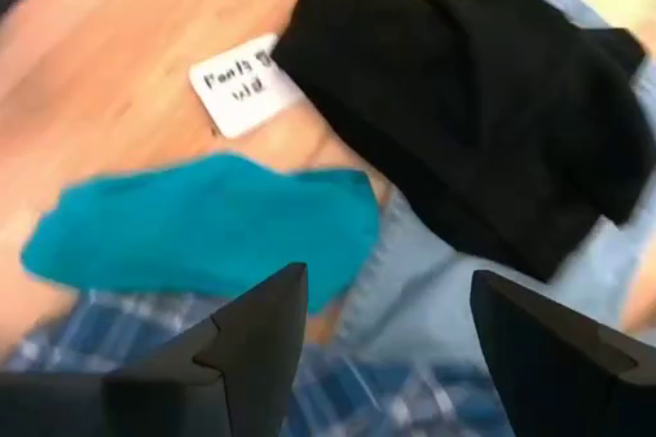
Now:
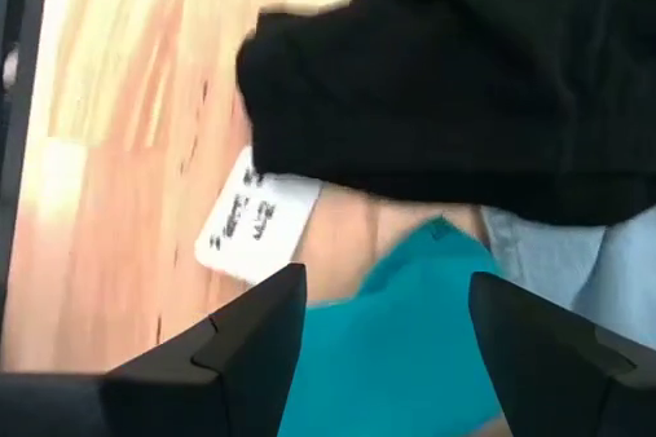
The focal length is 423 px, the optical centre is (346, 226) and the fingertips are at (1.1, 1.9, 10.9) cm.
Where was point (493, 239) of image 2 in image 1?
[387, 211]
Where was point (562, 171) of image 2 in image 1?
[455, 188]
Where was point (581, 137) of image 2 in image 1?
[477, 176]
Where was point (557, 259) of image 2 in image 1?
[416, 246]
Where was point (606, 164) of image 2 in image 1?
[480, 205]
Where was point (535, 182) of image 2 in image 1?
[433, 186]
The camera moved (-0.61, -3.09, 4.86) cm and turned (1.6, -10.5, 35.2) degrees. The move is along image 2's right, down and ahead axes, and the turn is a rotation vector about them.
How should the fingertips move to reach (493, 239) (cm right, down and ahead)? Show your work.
In image 1: (387, 211)
Lens distortion: small
Corrected for the turn = (387, 211) rotated by (-1.6, 10.5, -35.2) degrees = (449, 177)
Shift in y = 177 - 239 = -62 px
Pixels from centre = 177 - 226 = -49 px
Depth = (focal length × move down - pixels from centre × move ahead) / shift = (423 × (-3.09) - (-49) × 4.86) / (-62) = (-1307.07 - (-238.14)) / (-62) = -1068.93 / (-62) = 17.2 cm
Right of the camera = (x - centre x) × depth / focal length = (493 - 346) × 17.2 / 423 = 6.0 cm
Down from the camera = (y - centre y) × depth / focal length = (239 - 226) × 17.2 / 423 = 0.5 cm
Offset = (right, down, depth) - fingertips = (6.0, 0.5, 17.2) - (1.1, 1.9, 10.9) = (4.9, -1.4, 6.3) cm
Between the fingers? no
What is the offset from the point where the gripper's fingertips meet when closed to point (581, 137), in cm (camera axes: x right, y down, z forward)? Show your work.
In image 1: (477, 176)
Lens distortion: small
Corrected for the turn = (477, 176) rotated by (-1.6, 10.5, -35.2) degrees = (508, 90)
Shift in x = 508 - 581 = -73 px
Pixels from centre = 508 - 346 = 162 px
Depth = (focal length × move right - pixels from centre × move ahead) / shift = (423 × (-0.61) - 162 × 4.86) / (-73) = (-258.03 - 787.32) / (-73) = -1045.35 / (-73) = 14.3 cm
Right of the camera = (x - centre x) × depth / focal length = (581 - 346) × 14.3 / 423 = 7.9 cm
Down from the camera = (y - centre y) × depth / focal length = (137 - 226) × 14.3 / 423 = -3.0 cm
Offset = (right, down, depth) - fingertips = (7.9, -3.0, 14.3) - (1.1, 1.9, 10.9) = (6.8, -4.9, 3.4) cm
Between the fingers? no
